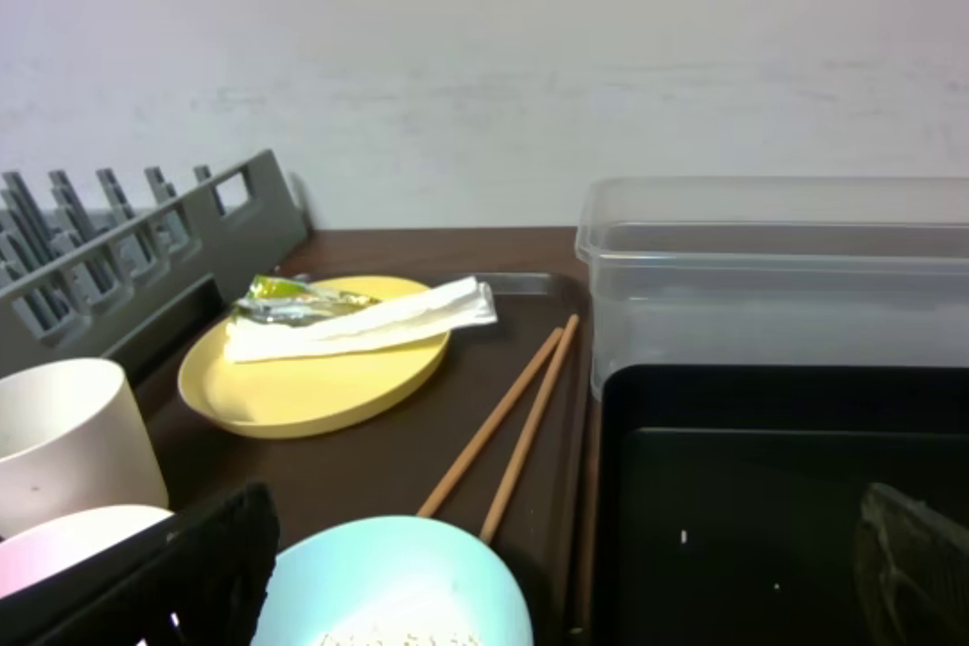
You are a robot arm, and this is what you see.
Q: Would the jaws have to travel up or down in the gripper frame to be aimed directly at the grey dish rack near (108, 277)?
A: down
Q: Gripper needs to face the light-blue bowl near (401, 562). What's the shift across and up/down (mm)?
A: 64 millimeters left / 116 millimeters down
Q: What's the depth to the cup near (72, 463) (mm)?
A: 245 millimeters
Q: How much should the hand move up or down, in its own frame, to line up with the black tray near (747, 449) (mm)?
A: 132 millimeters down
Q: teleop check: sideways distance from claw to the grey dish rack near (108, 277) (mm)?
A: 310 millimeters left
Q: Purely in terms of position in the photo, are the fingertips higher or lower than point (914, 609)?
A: higher
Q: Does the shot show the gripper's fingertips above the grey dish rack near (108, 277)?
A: no
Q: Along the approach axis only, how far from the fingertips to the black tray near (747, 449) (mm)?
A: 198 millimeters
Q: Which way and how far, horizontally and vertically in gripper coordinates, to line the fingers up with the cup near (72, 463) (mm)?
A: 207 millimeters left / 86 millimeters down
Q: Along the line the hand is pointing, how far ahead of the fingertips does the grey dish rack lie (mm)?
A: 298 millimeters
